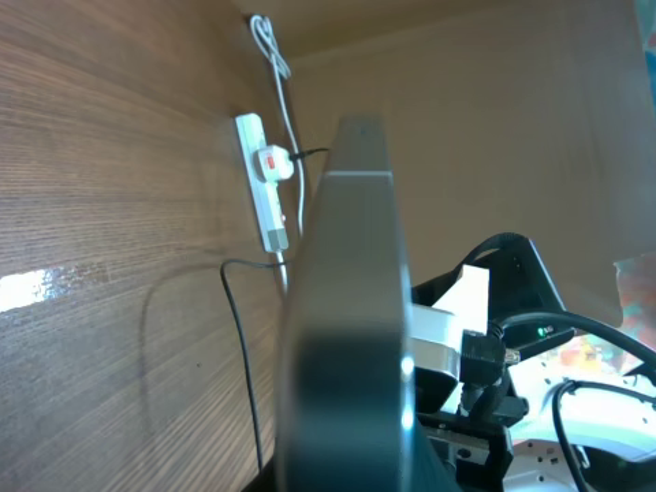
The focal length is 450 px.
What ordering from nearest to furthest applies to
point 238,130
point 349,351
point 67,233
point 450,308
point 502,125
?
point 349,351 < point 450,308 < point 67,233 < point 238,130 < point 502,125

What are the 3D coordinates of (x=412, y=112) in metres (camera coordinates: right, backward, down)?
(0.190, -0.988, -0.300)

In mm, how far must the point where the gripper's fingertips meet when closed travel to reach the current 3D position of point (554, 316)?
162

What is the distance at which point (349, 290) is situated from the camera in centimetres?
5.3

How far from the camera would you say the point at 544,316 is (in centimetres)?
21.7

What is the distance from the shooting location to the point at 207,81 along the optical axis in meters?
0.577

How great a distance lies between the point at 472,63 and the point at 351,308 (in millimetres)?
1044

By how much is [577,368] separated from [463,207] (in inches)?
27.49

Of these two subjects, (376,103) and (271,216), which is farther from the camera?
(376,103)

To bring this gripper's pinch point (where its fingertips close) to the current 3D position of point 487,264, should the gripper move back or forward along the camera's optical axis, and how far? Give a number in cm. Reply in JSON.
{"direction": "forward", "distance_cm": 14.2}

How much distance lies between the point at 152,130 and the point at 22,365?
0.817ft

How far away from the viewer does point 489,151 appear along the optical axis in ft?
3.190

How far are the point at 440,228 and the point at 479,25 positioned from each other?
0.455m

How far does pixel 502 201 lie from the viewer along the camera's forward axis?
0.981 meters

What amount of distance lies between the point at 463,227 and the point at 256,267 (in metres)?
0.572

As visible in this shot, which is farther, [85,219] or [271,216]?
[271,216]

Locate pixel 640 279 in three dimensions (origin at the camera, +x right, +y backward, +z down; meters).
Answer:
(1.774, -2.372, 0.190)

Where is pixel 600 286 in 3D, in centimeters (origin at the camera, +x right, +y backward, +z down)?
(63.3, -97.9, 9.4)

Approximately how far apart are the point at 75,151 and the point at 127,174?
5.5 centimetres

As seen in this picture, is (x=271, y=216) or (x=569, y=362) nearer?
(x=569, y=362)

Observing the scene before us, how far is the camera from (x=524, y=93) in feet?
3.111

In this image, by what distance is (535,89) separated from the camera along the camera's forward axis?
3.096 feet

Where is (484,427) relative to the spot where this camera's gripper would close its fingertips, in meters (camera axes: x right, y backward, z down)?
(0.062, -0.093, 0.045)

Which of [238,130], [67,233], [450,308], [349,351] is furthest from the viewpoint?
[238,130]

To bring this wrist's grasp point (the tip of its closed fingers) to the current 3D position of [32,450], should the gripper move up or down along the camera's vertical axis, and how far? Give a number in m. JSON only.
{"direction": "down", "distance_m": 0.074}

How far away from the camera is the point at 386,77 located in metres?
0.986

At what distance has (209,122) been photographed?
55.9 cm
